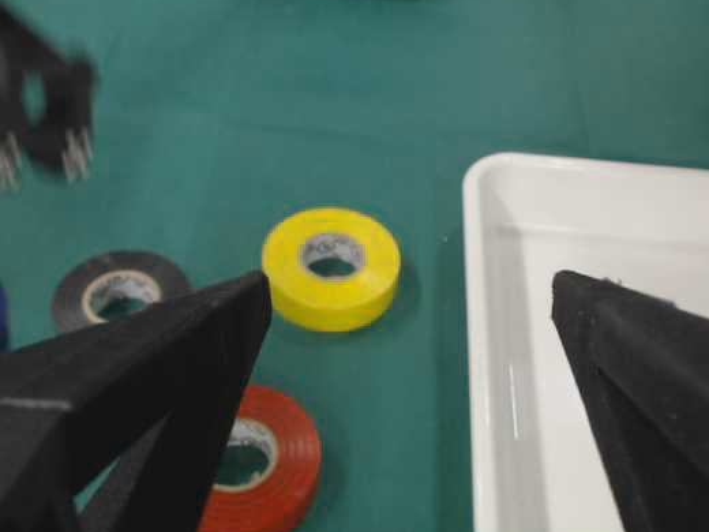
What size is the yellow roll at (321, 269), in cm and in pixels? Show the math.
Actual span ≈ 6.9 cm
Opposite edges: (263, 269), (398, 269)
Span in pixels = 398 − 263 = 135 px
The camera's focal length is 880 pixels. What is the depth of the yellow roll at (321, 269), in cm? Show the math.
Distance from the camera = focal length × actual span / span in pixels = 880 × 6.9 / 135 = 45.0 cm
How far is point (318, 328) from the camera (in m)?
0.45
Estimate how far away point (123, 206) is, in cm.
49.3
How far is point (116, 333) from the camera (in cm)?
11.2
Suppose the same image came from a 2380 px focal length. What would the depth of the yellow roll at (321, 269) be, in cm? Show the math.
Distance from the camera = focal length × actual span / span in pixels = 2380 × 6.9 / 135 = 121.6 cm
